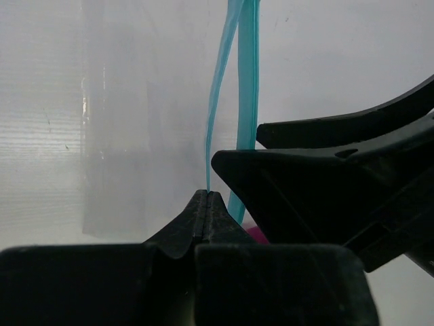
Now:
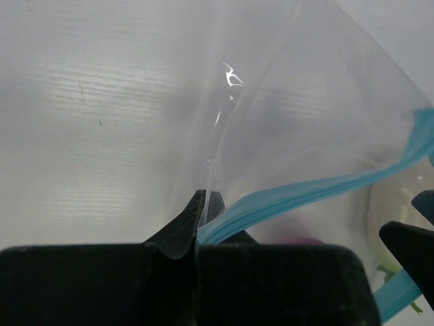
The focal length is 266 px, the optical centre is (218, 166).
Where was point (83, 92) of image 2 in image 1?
[49, 122]
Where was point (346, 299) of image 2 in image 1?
on the gripper
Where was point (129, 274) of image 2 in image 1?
on the gripper
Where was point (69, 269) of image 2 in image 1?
on the gripper
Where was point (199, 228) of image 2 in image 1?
on the gripper
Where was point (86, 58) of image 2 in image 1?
[51, 94]
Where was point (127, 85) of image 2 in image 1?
[89, 114]
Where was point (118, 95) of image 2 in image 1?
[82, 122]
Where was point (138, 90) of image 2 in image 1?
[100, 117]
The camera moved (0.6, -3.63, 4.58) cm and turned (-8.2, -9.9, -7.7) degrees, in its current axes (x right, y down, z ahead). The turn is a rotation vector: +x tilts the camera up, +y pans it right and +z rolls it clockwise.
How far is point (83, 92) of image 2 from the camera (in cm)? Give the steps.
Match in image 1: (49, 122)
Lens distortion: small
Without the rotation = (49, 122) rotated by (8.2, 9.9, 7.7) degrees = (112, 69)
Parallax in x = 112 - 83 = 29 px
Pixels from centre = 112 - 218 = -106 px
Depth = (focal length × move right - pixels from centre × move ahead) / parallax = (266 × 0.6 - (-106) × 4.58) / 29 = (159.6 - (-485.48)) / 29 = 645.08 / 29 = 22.2 cm
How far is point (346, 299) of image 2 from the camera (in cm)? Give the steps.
Match in image 1: it moves with the camera, so can't triangulate
Depth ≈ 3.0 cm
